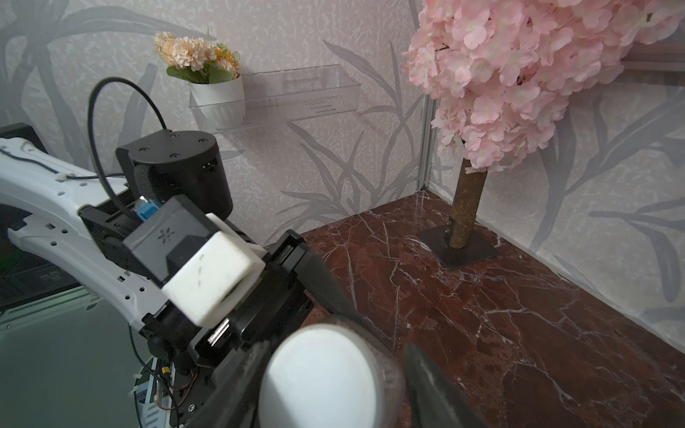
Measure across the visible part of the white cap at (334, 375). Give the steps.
Actual size ≈ 3.7 cm
Opposite edges: (264, 375), (380, 375)
Size in pixels = 380 - 264 = 116 px
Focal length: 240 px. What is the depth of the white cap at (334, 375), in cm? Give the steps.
Depth = focal length · actual size / size in pixels = 240 · 3.7 / 116 = 7.7 cm
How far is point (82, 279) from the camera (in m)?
0.338
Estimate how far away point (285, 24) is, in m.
0.536
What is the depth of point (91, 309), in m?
0.575
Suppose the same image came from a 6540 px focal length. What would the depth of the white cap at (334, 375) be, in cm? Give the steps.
Depth = focal length · actual size / size in pixels = 6540 · 3.7 / 116 = 208.6 cm
